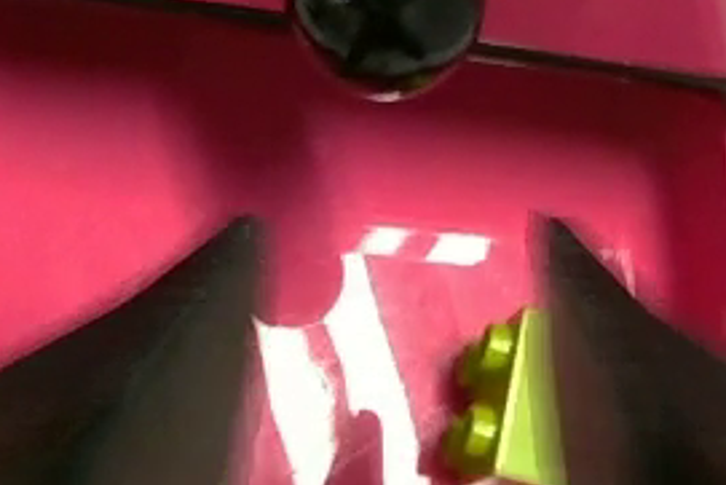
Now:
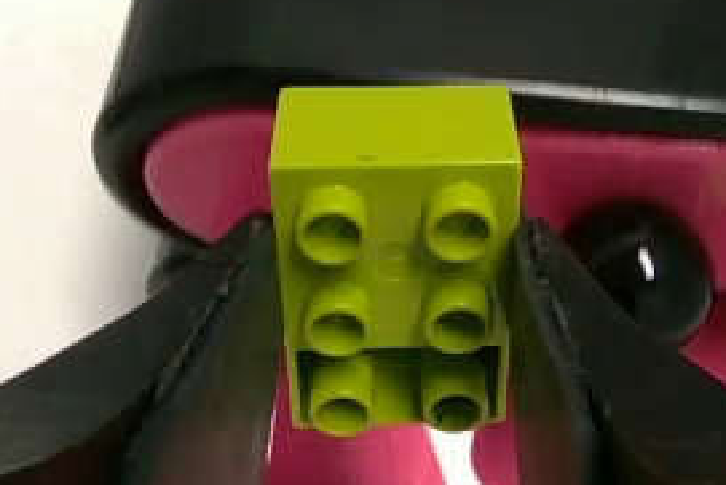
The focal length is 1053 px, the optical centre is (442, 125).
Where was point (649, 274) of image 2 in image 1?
out of view
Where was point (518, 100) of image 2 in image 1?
out of view
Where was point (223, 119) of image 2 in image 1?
out of view
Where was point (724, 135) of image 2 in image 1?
out of view
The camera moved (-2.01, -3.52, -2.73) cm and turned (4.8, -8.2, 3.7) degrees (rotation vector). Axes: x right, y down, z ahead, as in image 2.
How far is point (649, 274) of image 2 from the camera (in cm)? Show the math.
Same point in image 1: out of view, so can't triangulate
Depth by eye ≈ 18.1 cm
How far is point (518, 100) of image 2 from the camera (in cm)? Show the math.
Same point in image 1: out of view, so can't triangulate
Depth by eye ≈ 17.4 cm
